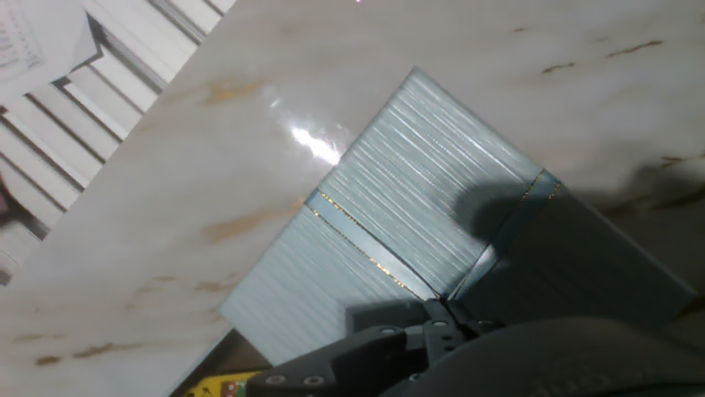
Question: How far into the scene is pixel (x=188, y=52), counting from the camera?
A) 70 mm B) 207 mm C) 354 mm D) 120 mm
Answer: C) 354 mm

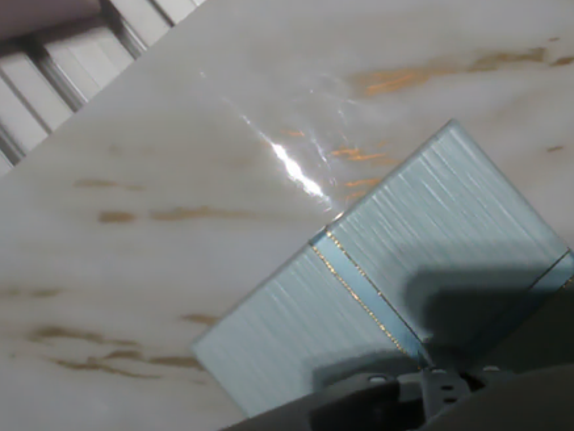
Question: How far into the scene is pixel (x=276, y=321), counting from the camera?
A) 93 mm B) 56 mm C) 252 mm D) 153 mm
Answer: C) 252 mm

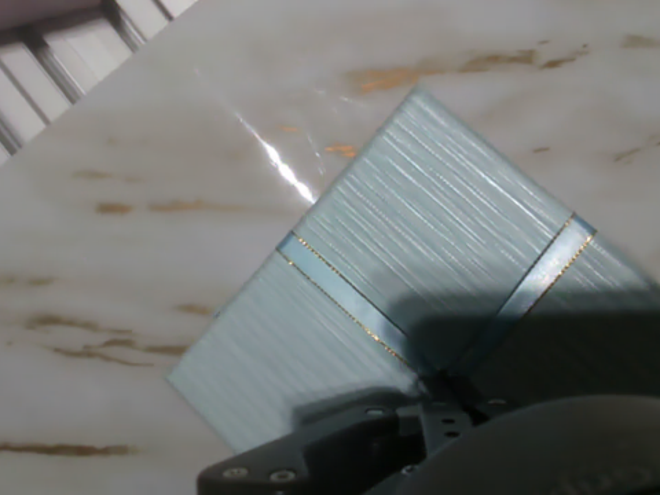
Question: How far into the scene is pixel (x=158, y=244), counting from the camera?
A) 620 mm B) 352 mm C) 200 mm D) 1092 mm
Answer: B) 352 mm

